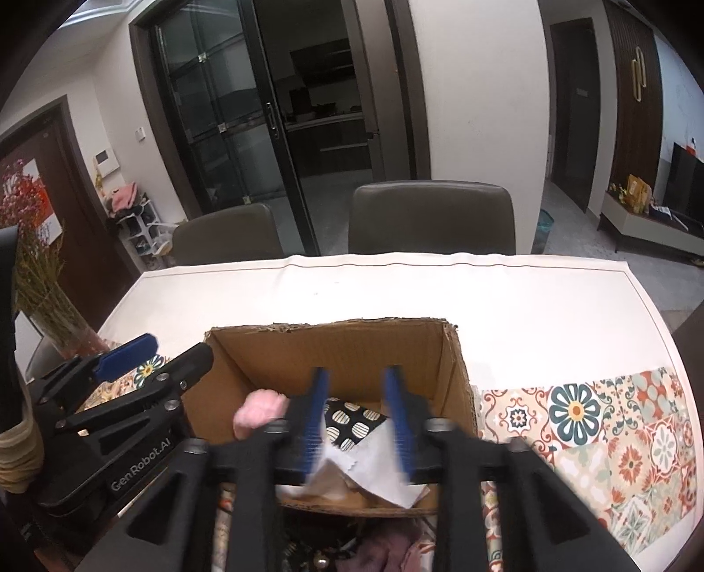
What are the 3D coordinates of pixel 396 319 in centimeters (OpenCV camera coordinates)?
(3.3, 1.4, 22.2)

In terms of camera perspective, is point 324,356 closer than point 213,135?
Yes

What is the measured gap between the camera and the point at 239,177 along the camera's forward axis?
1.446 meters

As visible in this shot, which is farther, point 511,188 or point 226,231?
point 511,188

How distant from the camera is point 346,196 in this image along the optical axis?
8.694 ft

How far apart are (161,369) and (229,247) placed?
0.623 meters

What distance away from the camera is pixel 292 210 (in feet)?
5.059

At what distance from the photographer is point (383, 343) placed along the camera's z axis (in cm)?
23.8

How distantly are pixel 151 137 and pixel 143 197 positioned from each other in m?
0.474

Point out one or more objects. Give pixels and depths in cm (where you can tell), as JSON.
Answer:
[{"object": "box", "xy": [335, 327], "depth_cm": 23.1}, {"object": "tiled-pattern mat", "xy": [616, 440]}, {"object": "white cloth", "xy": [370, 458], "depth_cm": 22.6}]

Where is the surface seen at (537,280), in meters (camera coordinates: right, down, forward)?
(0.343, -0.042, 0.428)

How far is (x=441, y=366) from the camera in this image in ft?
0.803

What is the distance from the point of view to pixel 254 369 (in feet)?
0.941

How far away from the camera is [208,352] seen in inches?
5.62

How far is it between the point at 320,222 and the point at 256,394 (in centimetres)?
220.6

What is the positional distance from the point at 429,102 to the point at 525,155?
520mm

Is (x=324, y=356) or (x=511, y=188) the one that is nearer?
(x=324, y=356)

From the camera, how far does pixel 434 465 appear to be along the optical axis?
0.070 metres
